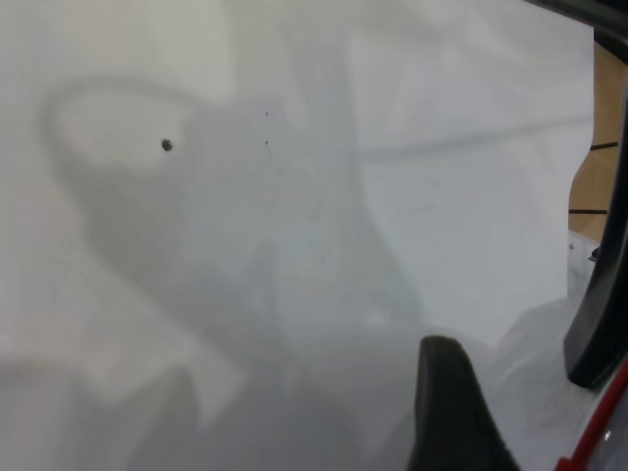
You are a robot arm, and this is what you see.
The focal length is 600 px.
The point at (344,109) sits 0.301 metres from the camera.
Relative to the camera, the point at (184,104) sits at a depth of 0.252 metres.
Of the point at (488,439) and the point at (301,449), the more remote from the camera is the point at (301,449).
